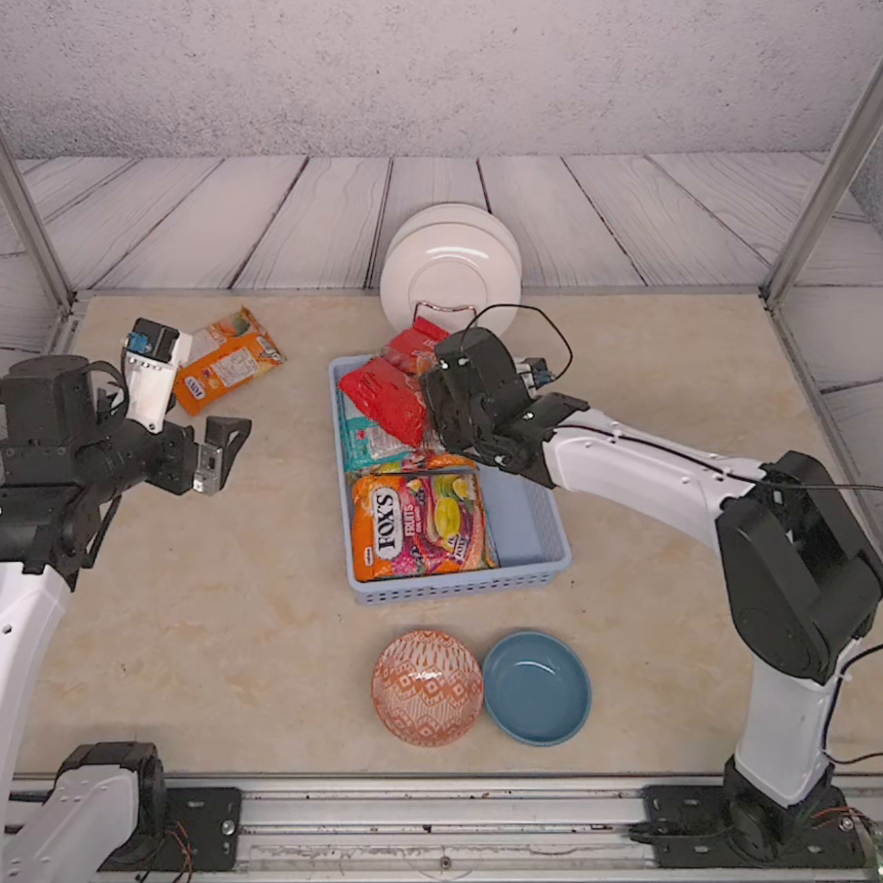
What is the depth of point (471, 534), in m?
0.884
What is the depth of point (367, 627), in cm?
87.8
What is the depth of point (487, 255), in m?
1.064
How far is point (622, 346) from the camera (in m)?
1.183
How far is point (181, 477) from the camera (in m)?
0.652
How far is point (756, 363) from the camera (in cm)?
114.1
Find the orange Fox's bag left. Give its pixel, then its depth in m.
(405, 524), 0.895 m
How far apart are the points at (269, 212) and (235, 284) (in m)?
0.175
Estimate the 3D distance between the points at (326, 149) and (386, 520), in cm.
52.1
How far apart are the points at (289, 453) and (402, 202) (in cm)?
40.8
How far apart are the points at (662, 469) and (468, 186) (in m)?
0.633
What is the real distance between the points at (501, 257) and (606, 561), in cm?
42.1
